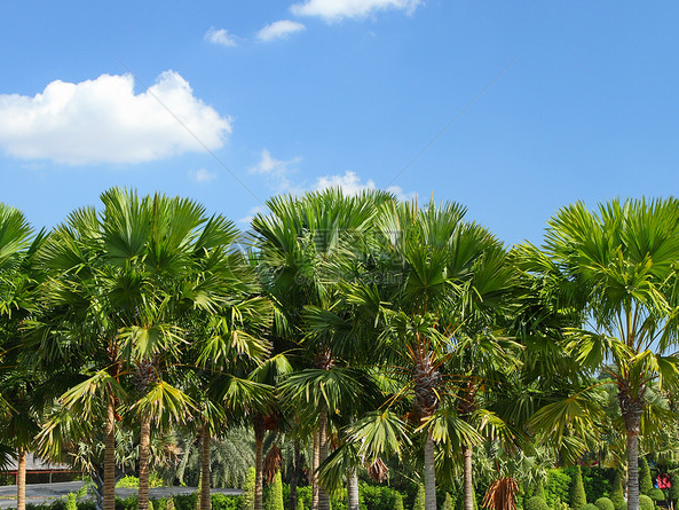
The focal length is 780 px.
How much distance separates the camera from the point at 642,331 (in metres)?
13.5

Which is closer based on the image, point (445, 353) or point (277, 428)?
point (445, 353)

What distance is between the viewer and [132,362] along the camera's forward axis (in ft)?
47.2

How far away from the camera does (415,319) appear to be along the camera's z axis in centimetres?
1349

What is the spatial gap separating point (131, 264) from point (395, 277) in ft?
16.0

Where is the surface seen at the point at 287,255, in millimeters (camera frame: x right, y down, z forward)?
(-1053, 2, 15960)

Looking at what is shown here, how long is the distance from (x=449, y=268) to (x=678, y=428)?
119 ft

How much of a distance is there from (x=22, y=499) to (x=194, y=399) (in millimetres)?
5702

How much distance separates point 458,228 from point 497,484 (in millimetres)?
10382

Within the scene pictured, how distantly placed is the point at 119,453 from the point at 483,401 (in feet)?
73.7

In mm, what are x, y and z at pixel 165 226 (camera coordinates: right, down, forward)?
(-3289, -539, 14731)

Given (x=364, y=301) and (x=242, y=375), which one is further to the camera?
(x=242, y=375)

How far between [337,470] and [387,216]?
4.57m

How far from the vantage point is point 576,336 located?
44.0ft

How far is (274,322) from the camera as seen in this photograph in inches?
630

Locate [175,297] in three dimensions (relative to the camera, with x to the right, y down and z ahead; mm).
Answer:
(-3093, 802, 14723)

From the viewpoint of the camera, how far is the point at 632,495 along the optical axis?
13.4m

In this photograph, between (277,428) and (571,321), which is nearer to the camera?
(571,321)

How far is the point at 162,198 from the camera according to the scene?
48.7 feet

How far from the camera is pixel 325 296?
1546cm

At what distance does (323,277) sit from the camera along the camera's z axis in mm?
15136
